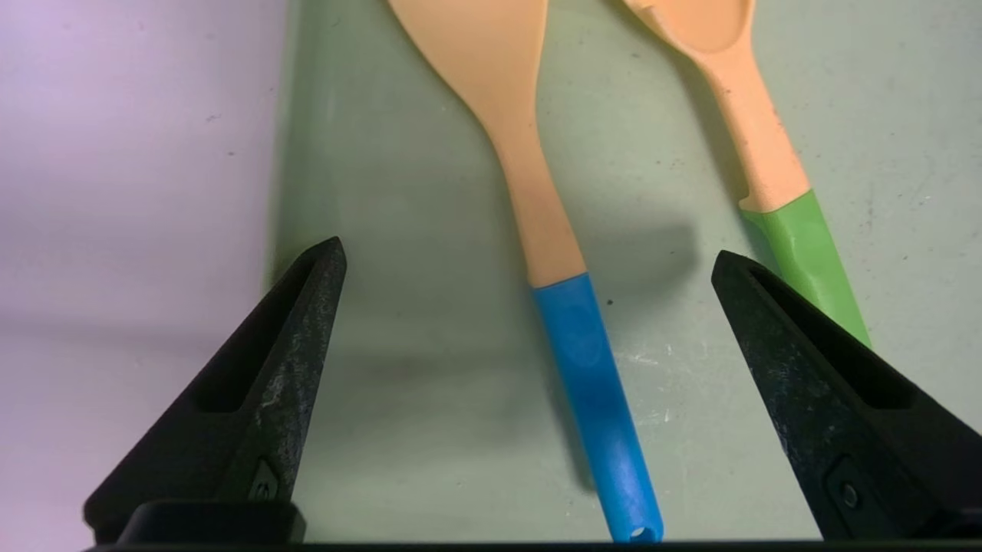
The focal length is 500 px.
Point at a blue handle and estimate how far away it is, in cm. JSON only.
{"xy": [568, 301], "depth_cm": 12.0}
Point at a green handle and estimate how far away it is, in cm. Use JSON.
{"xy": [792, 225], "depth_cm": 12.3}
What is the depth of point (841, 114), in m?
0.133
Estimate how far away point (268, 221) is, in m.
0.124
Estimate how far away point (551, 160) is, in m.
0.127
